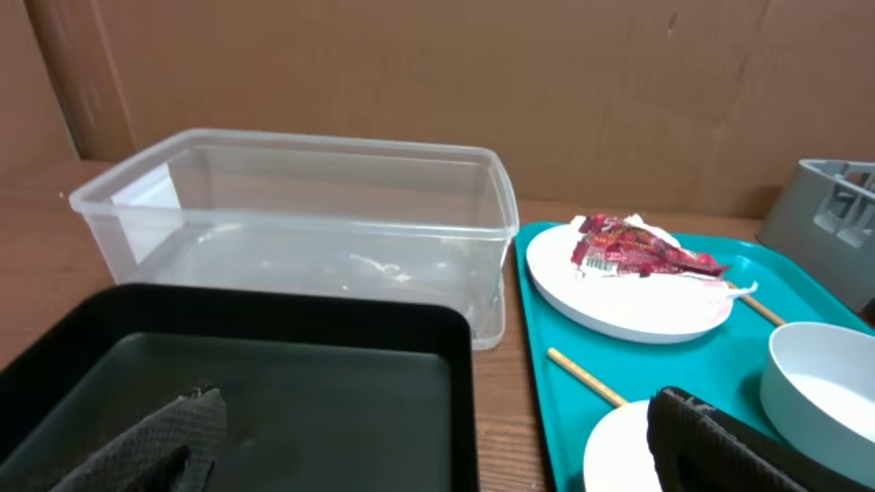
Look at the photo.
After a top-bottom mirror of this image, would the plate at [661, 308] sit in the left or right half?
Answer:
right
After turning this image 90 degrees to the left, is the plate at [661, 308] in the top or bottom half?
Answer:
top
